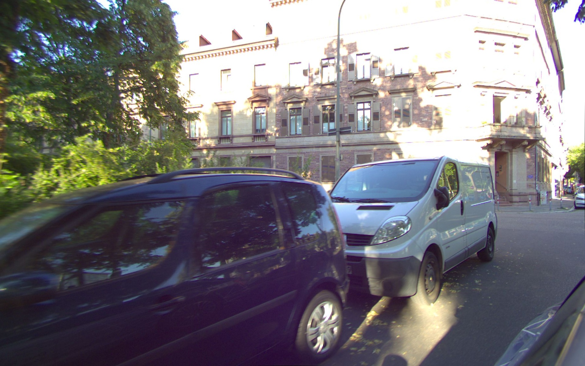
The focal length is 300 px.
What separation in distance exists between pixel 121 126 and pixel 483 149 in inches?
981

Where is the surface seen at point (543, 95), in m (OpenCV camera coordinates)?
(20.29, -6.43, 24.12)

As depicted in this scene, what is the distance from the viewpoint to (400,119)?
22.6 meters

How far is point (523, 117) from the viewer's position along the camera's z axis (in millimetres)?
22309

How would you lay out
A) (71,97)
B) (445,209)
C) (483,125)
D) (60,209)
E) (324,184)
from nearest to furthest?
(60,209) → (324,184) → (445,209) → (71,97) → (483,125)

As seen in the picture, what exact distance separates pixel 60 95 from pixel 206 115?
1543 centimetres

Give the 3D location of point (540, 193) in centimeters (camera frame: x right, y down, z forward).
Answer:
(1922, 105, 2312)

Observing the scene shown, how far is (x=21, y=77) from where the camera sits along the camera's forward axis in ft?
17.7

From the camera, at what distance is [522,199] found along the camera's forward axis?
870 inches

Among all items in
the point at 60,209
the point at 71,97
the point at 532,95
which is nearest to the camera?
the point at 60,209

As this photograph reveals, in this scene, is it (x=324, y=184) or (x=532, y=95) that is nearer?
(x=324, y=184)

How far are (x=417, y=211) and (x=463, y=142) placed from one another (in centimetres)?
2064

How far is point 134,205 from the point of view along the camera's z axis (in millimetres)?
1802

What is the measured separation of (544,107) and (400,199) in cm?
3164

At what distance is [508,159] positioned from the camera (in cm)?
2218

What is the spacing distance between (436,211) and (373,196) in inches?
32.9

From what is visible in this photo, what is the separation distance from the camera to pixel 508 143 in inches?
859

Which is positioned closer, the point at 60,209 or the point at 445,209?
the point at 60,209

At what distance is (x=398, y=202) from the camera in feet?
13.2

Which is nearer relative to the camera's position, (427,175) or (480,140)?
(427,175)

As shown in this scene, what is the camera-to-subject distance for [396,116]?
22699 millimetres

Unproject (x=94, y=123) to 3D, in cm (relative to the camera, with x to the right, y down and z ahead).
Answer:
(-720, -201, 1121)

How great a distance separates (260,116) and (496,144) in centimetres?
1801
